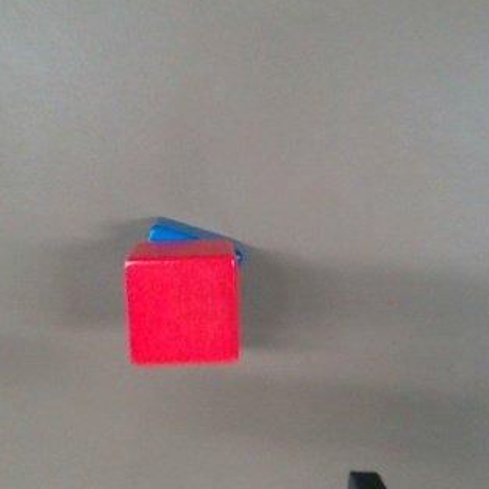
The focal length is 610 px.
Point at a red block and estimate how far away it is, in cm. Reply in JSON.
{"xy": [183, 286], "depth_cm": 26.5}
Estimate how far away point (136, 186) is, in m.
0.350
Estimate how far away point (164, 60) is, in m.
0.338
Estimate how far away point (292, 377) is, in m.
0.373
